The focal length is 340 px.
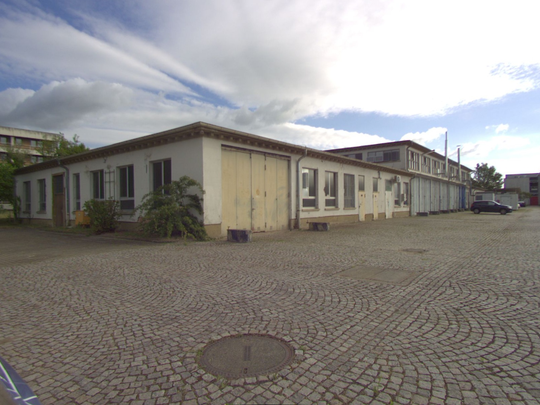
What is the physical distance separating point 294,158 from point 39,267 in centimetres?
1230

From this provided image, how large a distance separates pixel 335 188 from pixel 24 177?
23.4 metres

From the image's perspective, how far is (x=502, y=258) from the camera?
336 inches

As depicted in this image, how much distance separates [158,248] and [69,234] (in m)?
8.83

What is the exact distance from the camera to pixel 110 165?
17134 mm

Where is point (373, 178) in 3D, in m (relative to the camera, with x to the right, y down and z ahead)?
(7.97, -1.81, 25.88)

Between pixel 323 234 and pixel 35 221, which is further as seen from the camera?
pixel 35 221

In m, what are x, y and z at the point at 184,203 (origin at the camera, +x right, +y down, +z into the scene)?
(-3.41, 0.05, 13.39)

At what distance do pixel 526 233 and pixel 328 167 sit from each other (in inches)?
408

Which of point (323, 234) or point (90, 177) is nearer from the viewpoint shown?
point (323, 234)

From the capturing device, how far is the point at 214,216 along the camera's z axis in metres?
13.1

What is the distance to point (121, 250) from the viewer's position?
10.3 metres

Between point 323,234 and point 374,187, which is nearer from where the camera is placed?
point 323,234

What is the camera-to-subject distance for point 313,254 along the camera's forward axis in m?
9.16

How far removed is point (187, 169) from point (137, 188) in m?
3.80

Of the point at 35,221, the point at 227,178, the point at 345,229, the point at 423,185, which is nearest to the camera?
the point at 227,178

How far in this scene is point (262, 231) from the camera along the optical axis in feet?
51.2

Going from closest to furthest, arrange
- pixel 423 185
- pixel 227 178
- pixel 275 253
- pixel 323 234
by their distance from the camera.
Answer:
pixel 275 253 → pixel 227 178 → pixel 323 234 → pixel 423 185

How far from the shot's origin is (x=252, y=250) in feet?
33.5

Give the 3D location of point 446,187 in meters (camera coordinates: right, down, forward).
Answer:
(25.73, -2.10, 49.04)

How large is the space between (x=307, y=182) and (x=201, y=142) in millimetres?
7530

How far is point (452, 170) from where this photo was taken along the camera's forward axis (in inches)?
2040

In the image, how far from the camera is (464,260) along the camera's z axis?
8.42 m
